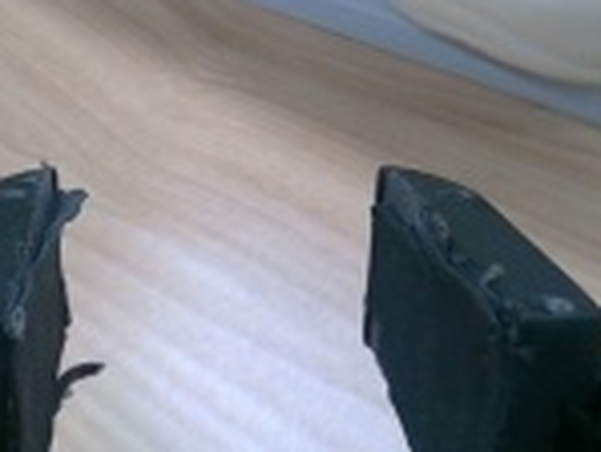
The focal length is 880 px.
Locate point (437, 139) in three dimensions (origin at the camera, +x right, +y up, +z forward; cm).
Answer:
(3.4, 2.2, 23.4)

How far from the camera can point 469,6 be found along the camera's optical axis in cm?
20.7

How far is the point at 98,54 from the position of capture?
0.885 ft

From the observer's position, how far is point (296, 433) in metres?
0.192

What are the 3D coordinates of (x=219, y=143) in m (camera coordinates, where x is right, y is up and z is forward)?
(-0.023, 0.023, 0.242)

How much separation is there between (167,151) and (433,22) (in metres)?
0.078

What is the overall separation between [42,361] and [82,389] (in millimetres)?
127

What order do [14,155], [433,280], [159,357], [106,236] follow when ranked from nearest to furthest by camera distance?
[433,280]
[159,357]
[106,236]
[14,155]

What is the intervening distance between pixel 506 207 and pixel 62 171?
118mm

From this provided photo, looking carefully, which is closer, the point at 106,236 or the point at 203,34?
the point at 106,236

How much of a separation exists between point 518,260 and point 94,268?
15.8cm

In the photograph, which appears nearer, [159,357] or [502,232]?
[502,232]

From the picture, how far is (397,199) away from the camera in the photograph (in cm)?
9.9

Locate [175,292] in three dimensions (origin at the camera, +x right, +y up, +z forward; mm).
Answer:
(-31, -16, 215)

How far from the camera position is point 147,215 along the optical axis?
0.757 ft

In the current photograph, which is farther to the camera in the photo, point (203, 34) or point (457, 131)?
point (203, 34)

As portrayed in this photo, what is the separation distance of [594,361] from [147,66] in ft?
0.688

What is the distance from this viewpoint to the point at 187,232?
22.6 cm

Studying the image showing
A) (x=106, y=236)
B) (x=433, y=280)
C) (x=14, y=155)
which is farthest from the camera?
(x=14, y=155)

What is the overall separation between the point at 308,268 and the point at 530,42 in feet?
0.235

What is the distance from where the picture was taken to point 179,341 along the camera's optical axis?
207 mm

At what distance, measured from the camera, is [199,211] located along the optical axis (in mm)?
229

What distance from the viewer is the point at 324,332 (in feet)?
0.672
